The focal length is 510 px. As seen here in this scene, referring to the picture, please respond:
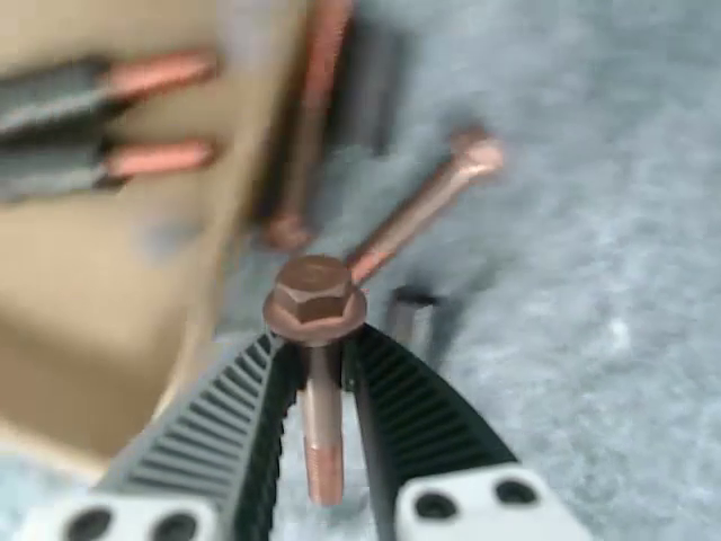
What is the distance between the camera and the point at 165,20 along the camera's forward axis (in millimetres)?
157

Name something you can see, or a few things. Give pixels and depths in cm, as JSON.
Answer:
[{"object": "copper-coloured bolt", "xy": [317, 295], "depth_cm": 9.8}, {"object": "box", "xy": [113, 259], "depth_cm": 18.0}]

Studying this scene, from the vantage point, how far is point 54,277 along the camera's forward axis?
18.5cm

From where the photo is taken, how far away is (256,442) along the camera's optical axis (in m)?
0.087

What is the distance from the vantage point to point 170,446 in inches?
3.36

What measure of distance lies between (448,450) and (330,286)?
3.7 centimetres

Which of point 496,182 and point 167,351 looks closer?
point 496,182

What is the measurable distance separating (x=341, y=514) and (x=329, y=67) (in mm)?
156

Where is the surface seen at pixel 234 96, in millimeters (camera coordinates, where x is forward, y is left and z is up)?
(158, 38, 54)

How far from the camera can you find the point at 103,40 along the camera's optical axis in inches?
6.36

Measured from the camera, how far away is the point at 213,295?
140mm

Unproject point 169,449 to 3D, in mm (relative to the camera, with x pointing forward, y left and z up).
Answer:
(85, 31, -29)

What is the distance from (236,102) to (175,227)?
4.7 centimetres

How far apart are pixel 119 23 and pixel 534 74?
12.7 cm

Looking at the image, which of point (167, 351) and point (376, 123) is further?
point (167, 351)

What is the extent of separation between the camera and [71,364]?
183 millimetres

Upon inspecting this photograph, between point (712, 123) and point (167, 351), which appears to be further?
point (167, 351)

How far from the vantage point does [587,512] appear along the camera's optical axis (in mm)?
176
